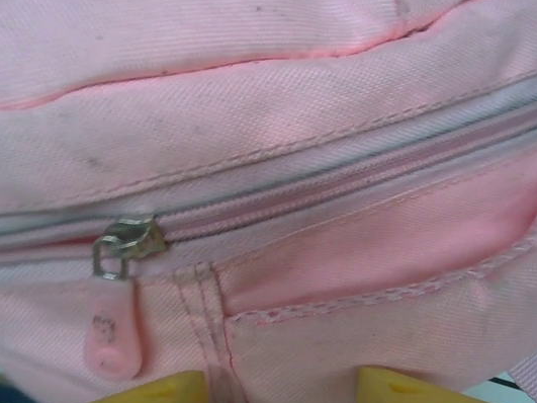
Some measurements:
### Suppose someone pokes the metal slider so it slides left in the picture; does it go toward the centre or away from the centre of the frame? Return JSON.
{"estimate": "away from the centre"}

### Pushing it toward the image centre, which direction does the metal slider go: right or left? Return JSON.
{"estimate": "right"}

